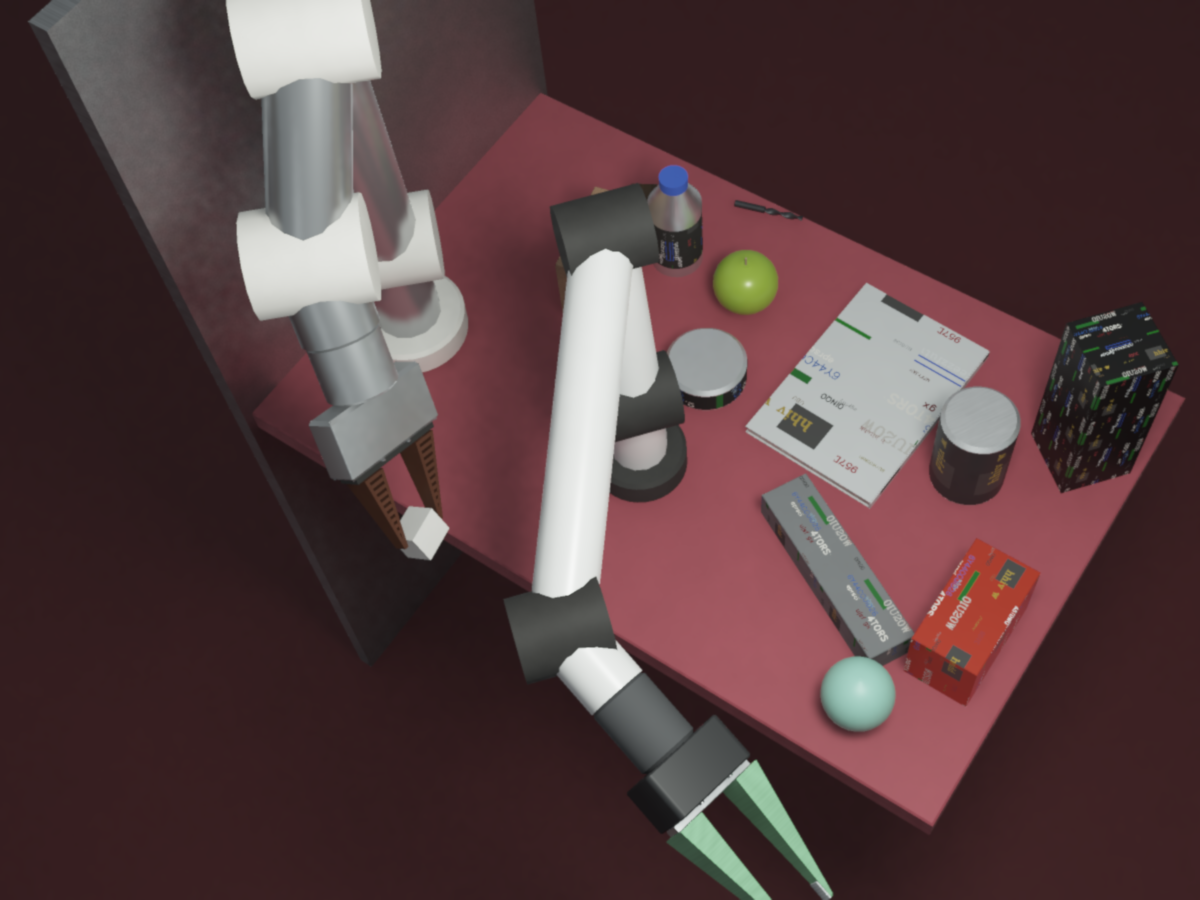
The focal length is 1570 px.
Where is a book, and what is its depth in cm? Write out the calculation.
Location: (867, 394)
Endpoints: (811, 348), (925, 437)
Apparent size = √((925 - 811)² + (437 - 348)²) = 145 px
Real size ≈ 15.2 cm
Depth = focal length × real size / apparent size = 1570 × 15.2 / 145 = 164.6 cm
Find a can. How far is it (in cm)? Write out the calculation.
Location: (973, 445)
Endpoints: (936, 436), (1011, 455)
Apparent size = √((1011 - 936)² + (455 - 436)²) = 77 px
Real size ≈ 7.1 cm
Depth = focal length × real size / apparent size = 1570 × 7.1 / 77 = 144.8 cm
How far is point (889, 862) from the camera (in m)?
2.05
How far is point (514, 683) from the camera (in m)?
2.22
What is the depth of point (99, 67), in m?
1.24
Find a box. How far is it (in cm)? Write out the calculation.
Location: (836, 571)
Endpoints: (777, 487), (894, 659)
Apparent size = √((894 - 777)² + (659 - 487)²) = 208 px
Real size ≈ 20.1 cm
Depth = focal length × real size / apparent size = 1570 × 20.1 / 208 = 151.7 cm
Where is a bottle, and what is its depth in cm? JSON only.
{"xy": [677, 223], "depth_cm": 163.5}
